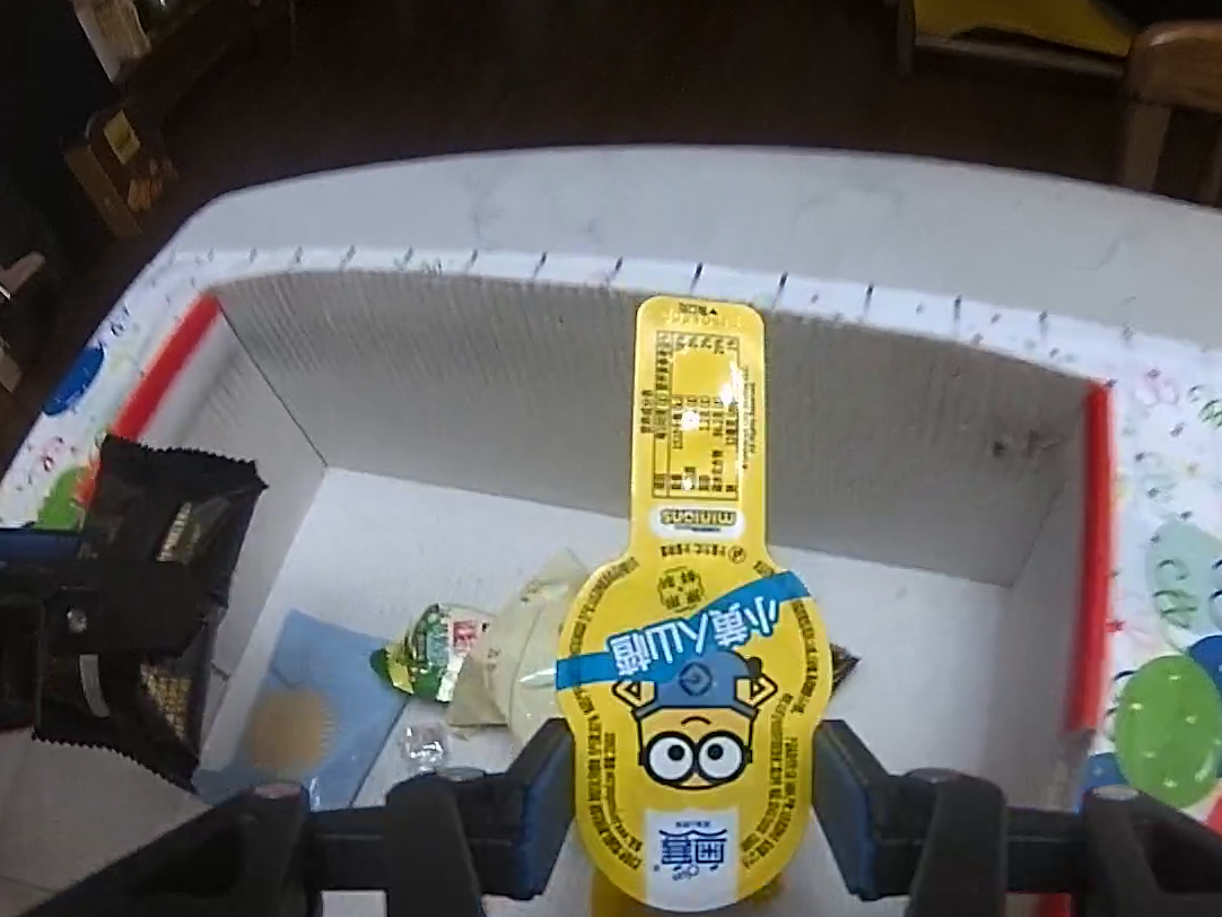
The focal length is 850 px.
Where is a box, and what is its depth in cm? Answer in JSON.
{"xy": [431, 429], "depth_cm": 28.6}
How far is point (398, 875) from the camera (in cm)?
7.2
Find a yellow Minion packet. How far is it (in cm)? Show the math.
Pixel: (695, 653)
Edge pixels: (652, 906), (757, 314)
Size in the image = √((757 − 652)² + (906 − 314)²) = 601 px
Actual size ≈ 10.9 cm
Depth = focal length × actual size / size in the image = 850 × 10.9 / 601 = 15.4 cm
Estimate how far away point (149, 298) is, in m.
0.417
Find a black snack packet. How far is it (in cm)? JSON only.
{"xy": [174, 505], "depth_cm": 16.2}
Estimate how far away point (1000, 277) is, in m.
0.350
